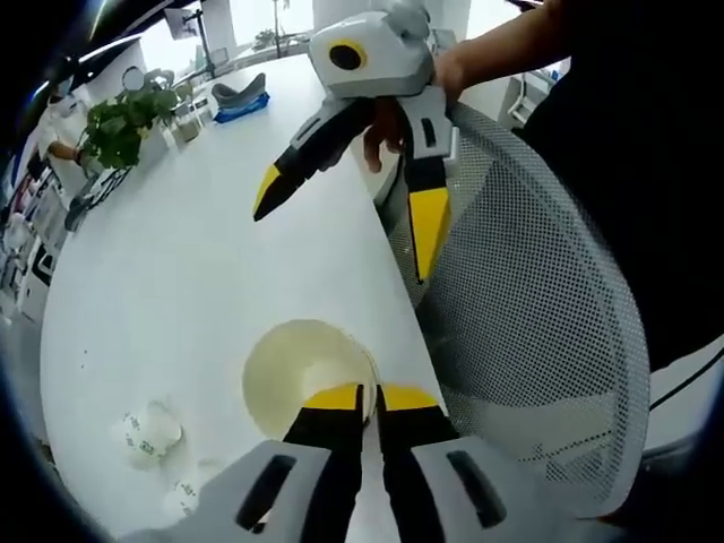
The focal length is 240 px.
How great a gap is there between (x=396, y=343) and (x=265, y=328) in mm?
141

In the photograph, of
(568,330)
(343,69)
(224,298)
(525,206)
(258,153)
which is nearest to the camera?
(343,69)

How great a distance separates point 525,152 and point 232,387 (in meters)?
0.370

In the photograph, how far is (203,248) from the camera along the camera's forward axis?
290 mm

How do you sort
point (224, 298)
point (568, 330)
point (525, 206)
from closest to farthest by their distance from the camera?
1. point (568, 330)
2. point (525, 206)
3. point (224, 298)

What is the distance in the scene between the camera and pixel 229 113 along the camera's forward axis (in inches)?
19.64

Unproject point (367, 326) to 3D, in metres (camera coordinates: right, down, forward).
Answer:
(0.000, 0.056, 0.243)

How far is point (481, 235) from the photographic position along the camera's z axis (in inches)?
9.73

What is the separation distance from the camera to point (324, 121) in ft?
0.559

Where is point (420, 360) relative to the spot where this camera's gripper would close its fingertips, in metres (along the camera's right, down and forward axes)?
(0.056, 0.039, 0.102)

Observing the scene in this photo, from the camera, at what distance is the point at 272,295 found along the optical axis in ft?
0.847

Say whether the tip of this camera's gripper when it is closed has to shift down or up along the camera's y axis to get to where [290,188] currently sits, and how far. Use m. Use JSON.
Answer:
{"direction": "up", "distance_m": 0.123}

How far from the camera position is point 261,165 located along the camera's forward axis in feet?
1.247

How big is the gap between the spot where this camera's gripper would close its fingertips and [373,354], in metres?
0.110

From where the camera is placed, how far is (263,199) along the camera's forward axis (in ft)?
0.605

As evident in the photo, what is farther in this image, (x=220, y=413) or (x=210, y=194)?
(x=210, y=194)

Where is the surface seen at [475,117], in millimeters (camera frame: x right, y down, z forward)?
(111, -158, 189)

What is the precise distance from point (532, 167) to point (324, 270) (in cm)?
24.4

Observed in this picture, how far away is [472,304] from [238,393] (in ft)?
0.923

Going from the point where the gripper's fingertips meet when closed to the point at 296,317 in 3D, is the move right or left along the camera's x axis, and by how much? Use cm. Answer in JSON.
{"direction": "left", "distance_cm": 7.3}

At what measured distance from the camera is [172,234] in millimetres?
305

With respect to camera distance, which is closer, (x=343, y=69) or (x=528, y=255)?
(x=343, y=69)

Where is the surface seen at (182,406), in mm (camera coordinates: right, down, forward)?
(-216, 158, 183)

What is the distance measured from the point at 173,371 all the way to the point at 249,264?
176mm

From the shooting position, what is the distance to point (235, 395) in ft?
0.657

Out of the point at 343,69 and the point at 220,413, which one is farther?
the point at 220,413

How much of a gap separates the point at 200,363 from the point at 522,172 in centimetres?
38.9
